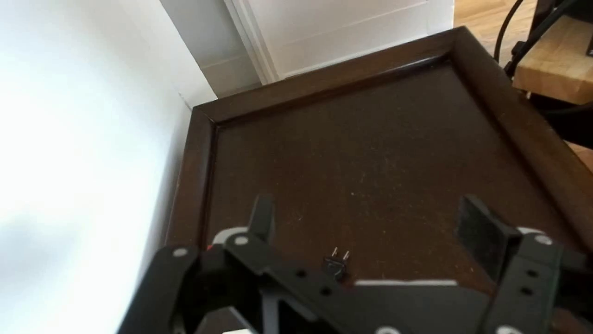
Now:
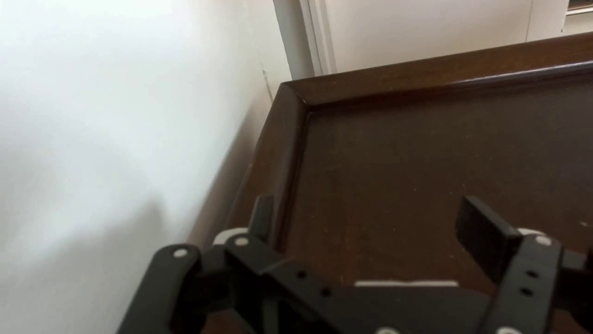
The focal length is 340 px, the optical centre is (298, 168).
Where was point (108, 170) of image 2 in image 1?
[96, 221]
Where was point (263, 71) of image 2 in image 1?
[179, 94]
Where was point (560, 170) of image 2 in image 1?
[352, 160]
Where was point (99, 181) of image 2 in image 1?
[93, 228]
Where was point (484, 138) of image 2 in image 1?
[320, 139]
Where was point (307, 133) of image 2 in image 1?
[217, 145]
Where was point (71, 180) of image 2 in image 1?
[81, 233]
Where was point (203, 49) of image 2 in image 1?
[129, 113]
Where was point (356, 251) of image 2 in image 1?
hidden
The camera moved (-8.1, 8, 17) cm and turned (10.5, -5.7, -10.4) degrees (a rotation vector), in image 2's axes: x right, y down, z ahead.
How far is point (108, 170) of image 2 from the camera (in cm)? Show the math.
Same point in image 1: (96, 221)
Lens distortion: small
Corrected for the turn = (96, 221) rotated by (-10.5, 5.7, 10.4) degrees = (122, 248)
Shift in y = 248 − 170 = 78 px
Pixels from centre = 248 − 168 = 80 px
Depth = (focal length × move down − pixels from centre × move ahead) / shift = (340 × 8 − 80 × 17) / 78 = (2720 − 1360) / 78 = 1360 / 78 = 17.4 cm
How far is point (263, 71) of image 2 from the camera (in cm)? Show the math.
Same point in image 1: (179, 94)
Lens distortion: small
Corrected for the turn = (179, 94) rotated by (-10.5, 5.7, 10.4) degrees = (227, 142)
Shift in y = 142 − 71 = 71 px
Pixels from centre = 142 − 168 = -26 px
Depth = (focal length × move down − pixels from centre × move ahead) / shift = (340 × 8 − (-26) × 17) / 71 = (2720 − (-442)) / 71 = 3162 / 71 = 44.5 cm
